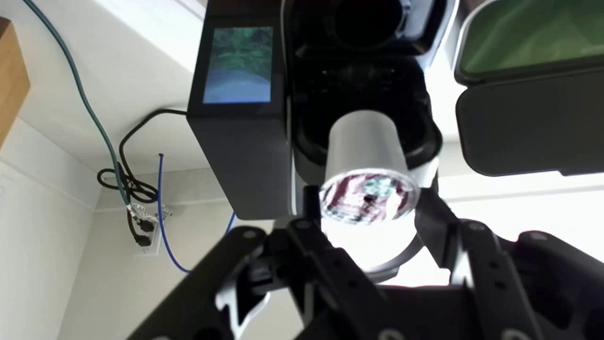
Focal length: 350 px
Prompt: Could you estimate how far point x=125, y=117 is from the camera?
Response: 78.1 centimeters

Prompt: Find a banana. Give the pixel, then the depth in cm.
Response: Not visible

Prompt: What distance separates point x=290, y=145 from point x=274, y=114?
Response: 2.9 centimeters

